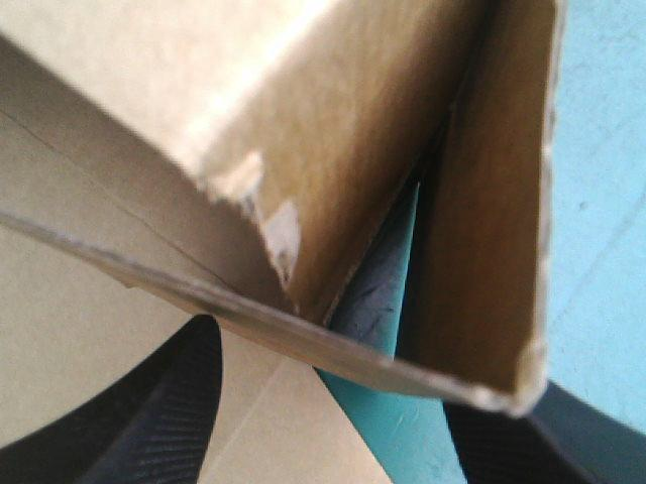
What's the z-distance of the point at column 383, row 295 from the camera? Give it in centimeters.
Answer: 24.1 cm
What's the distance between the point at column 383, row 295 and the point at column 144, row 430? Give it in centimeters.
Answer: 17.5 cm
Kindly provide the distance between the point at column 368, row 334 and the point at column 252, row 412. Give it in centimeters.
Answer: 6.5 cm
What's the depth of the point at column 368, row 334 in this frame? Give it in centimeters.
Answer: 23.7 cm
